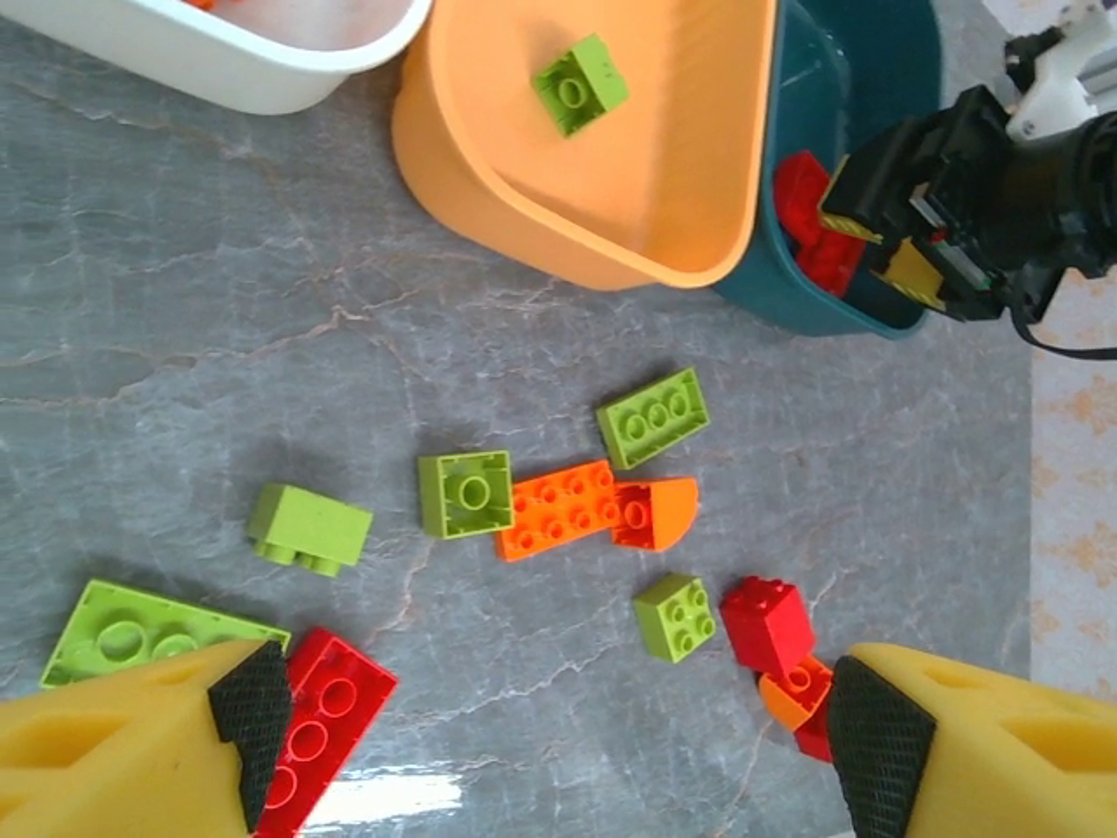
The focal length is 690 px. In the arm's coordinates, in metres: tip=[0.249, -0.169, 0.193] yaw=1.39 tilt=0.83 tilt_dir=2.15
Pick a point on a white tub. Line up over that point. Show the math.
White tub: pixel (253, 56)
Where the gripper would land: (240, 559)
Offset right in the image ≈ -0.015 m
Offset up in the image ≈ 0.147 m
Image right, in the arm's axes = (cos(yaw), sin(yaw)) = (cos(1.39), sin(1.39)) = (0.180, 0.984)
Image up, in the arm's axes = (-sin(yaw), cos(yaw)) = (-0.984, 0.180)
Move = offset right × image right + offset up × image up = -0.015 × (0.180, 0.984) + 0.147 × (-0.984, 0.180) = (-0.147, 0.012) m
New position = tip + move = (0.249, -0.169) + (-0.147, 0.012) = (0.102, -0.157) m
Distance to move = √((-0.147)² + 0.012²) = 0.147 m
Lined up before the move (within 0.02 m)? 0.147 ≥ 0.02, so no
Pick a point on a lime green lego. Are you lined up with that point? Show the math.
Lime green lego: pixel (301, 528)
Where the gripper would land: (240, 559)
Offset right in the image ≈ 0.011 m
Offset up in the image ≈ 0.012 m
Image right, in the arm's axes = (cos(yaw), sin(yaw)) = (cos(1.39), sin(1.39)) = (0.180, 0.984)
Image up, in the arm's axes = (-sin(yaw), cos(yaw)) = (-0.984, 0.180)
Move = offset right × image right + offset up × image up = 0.011 × (0.180, 0.984) + 0.012 × (-0.984, 0.180) = (-0.010, 0.013) m
New position = tip + move = (0.249, -0.169) + (-0.010, 0.013) = (0.239, -0.156) m
Distance to move = √((-0.010)² + 0.013²) = 0.016 m
Lined up (within 0.02 m)? 0.016 < 0.02, so yes
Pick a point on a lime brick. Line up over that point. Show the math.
Lime brick: pixel (672, 610)
Where the gripper would land: (240, 559)
Offset right in the image ≈ 0.189 m
Offset up in the image ≈ -0.037 m
Image right, in the arm's axes = (cos(yaw), sin(yaw)) = (cos(1.39), sin(1.39)) = (0.180, 0.984)
Image up, in the arm's axes = (-sin(yaw), cos(yaw)) = (-0.984, 0.180)
Move = offset right × image right + offset up × image up = 0.189 × (0.180, 0.984) + (-0.037) × (-0.984, 0.180) = (0.070, 0.179) m
New position = tip + move = (0.249, -0.169) + (0.070, 0.179) = (0.319, 0.010) m
Distance to move = √(0.070² + 0.179²) = 0.192 m
Lined up before the move (within 0.02 m)? 0.192 ≥ 0.02, so no
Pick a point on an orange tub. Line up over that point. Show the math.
Orange tub: pixel (641, 199)
Where the gripper would land: (240, 559)
Offset right in the image ≈ 0.187 m
Offset up in the image ≈ 0.169 m
Image right, in the arm's axes = (cos(yaw), sin(yaw)) = (cos(1.39), sin(1.39)) = (0.180, 0.984)
Image up, in the arm's axes = (-sin(yaw), cos(yaw)) = (-0.984, 0.180)
Move = offset right × image right + offset up × image up = 0.187 × (0.180, 0.984) + 0.169 × (-0.984, 0.180) = (-0.133, 0.214) m
New position = tip + move = (0.249, -0.169) + (-0.133, 0.214) = (0.116, 0.045) m
Distance to move = √((-0.133)² + 0.214²) = 0.252 m
Lined up before the move (within 0.02 m)? 0.252 ≥ 0.02, so no
